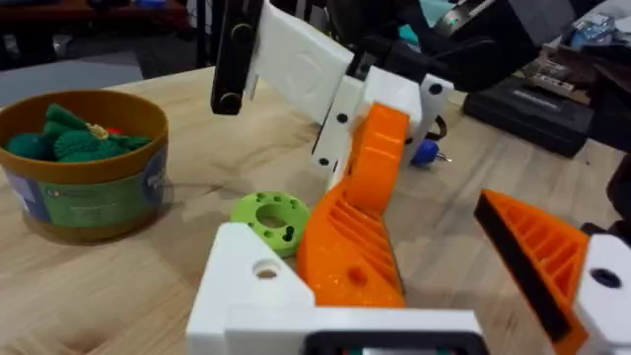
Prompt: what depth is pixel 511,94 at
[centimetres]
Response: 74.5 centimetres.

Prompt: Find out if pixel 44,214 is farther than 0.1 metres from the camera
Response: Yes.

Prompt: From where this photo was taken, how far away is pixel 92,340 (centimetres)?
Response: 25.6 centimetres.

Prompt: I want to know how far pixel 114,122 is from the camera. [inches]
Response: 13.8 inches.

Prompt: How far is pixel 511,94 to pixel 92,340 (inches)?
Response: 31.7 inches.

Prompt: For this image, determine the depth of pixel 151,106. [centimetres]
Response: 33.3 centimetres.

